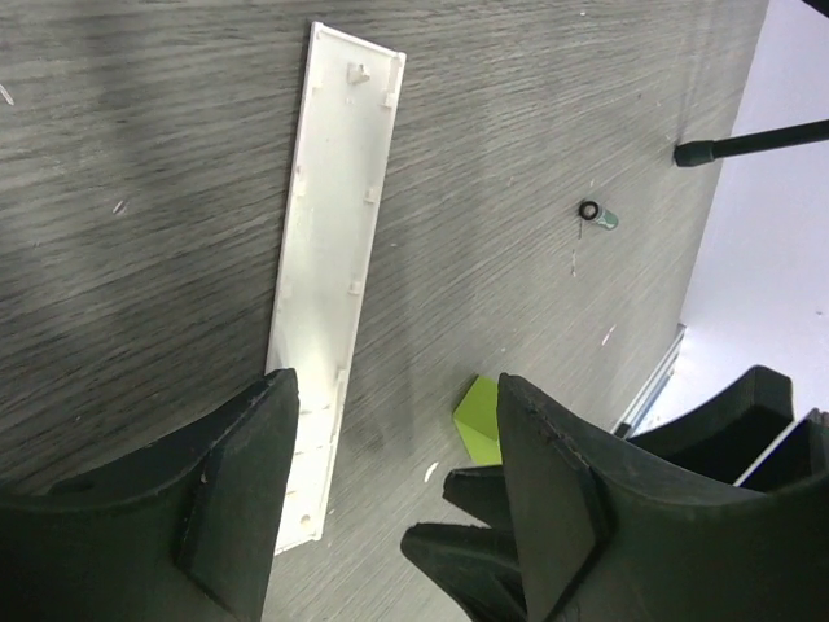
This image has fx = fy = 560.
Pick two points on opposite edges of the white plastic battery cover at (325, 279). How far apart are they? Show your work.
Physical size ≈ 15.3 cm
Endpoints: (288, 549), (359, 39)
Size in the image = √((359 − 288)² + (549 − 39)²) = 515 px
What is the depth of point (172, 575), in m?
0.071
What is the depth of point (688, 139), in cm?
43.3
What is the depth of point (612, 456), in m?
0.087
